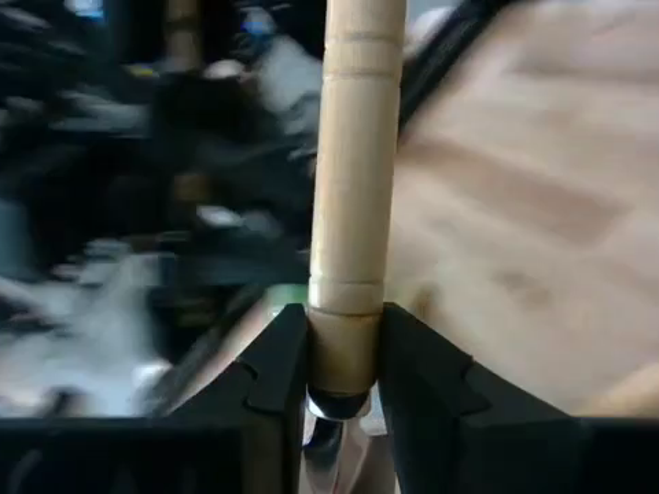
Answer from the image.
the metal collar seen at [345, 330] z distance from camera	93 mm
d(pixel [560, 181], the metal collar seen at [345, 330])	316 mm
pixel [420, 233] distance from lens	432 mm
